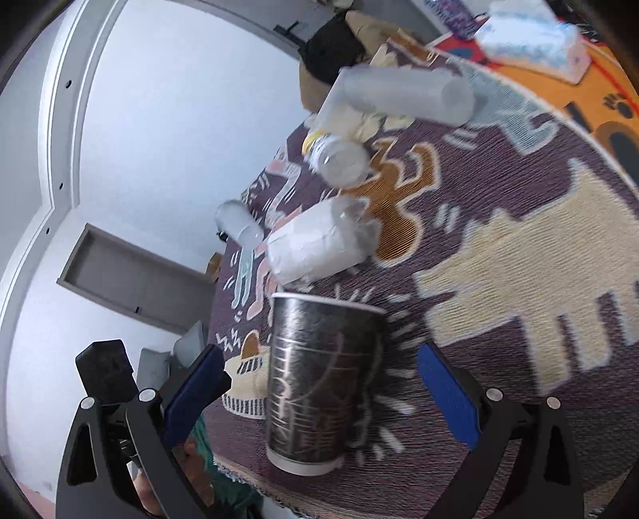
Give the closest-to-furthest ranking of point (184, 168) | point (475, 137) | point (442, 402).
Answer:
point (442, 402) → point (475, 137) → point (184, 168)

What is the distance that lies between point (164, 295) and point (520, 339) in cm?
295.8

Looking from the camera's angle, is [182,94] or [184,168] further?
[184,168]

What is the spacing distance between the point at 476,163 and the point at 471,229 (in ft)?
0.223

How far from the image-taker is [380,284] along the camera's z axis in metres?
0.213

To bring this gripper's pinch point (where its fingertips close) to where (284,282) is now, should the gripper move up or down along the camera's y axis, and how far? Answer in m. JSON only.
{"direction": "up", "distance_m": 0.028}

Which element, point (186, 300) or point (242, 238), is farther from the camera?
point (186, 300)

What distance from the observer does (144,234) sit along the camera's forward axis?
90.60 inches

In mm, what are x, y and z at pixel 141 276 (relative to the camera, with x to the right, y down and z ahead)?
(-1998, 33, 2243)

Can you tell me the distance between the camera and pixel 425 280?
0.585 ft

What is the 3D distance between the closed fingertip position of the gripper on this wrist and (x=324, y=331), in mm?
20

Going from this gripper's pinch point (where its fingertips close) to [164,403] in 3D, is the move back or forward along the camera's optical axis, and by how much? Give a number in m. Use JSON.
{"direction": "back", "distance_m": 0.066}

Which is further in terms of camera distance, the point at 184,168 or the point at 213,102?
the point at 184,168

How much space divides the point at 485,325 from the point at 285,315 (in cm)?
13.2

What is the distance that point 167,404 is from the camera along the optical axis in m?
0.063

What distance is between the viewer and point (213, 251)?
267.8cm

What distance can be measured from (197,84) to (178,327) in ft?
7.715

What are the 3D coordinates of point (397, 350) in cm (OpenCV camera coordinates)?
(6.0, 5.9, 17.6)

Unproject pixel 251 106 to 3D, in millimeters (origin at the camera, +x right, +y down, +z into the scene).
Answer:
(-488, -1192, 1408)

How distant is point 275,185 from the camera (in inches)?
21.71

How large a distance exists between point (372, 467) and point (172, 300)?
286.6 cm

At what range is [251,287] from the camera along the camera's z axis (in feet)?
1.467

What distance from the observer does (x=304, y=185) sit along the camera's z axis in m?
0.429

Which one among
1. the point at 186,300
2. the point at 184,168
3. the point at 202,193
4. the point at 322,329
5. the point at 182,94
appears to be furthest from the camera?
the point at 186,300

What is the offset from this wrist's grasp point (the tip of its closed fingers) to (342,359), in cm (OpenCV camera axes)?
(1.4, 1.9, 2.1)

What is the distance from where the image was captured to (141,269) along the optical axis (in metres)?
2.268

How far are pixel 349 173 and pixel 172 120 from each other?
1923mm
